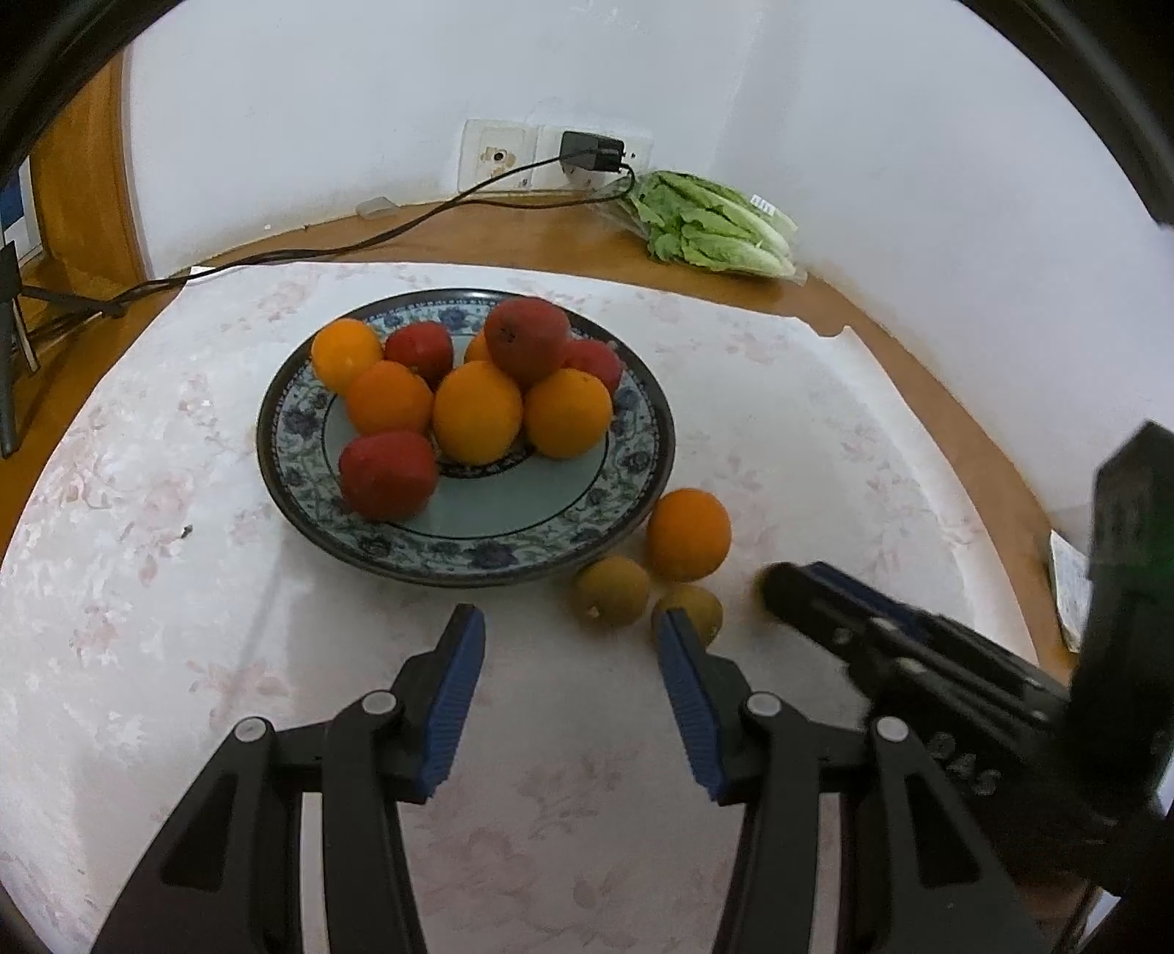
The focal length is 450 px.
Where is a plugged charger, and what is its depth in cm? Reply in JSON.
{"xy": [585, 150], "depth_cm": 35.3}
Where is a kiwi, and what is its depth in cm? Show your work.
Pixel: (609, 594)
Edge pixels: (573, 583), (648, 598)
Size in the image = √((648 − 573)² + (598 − 583)²) = 76 px
Actual size ≈ 2.4 cm
Distance = focal length × actual size / size in the image = 450 × 2.4 / 76 = 14.2 cm
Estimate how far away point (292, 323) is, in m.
0.217
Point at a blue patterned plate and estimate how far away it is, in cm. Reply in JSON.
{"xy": [519, 518], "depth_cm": 16.2}
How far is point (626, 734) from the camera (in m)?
0.129
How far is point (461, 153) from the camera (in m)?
0.352
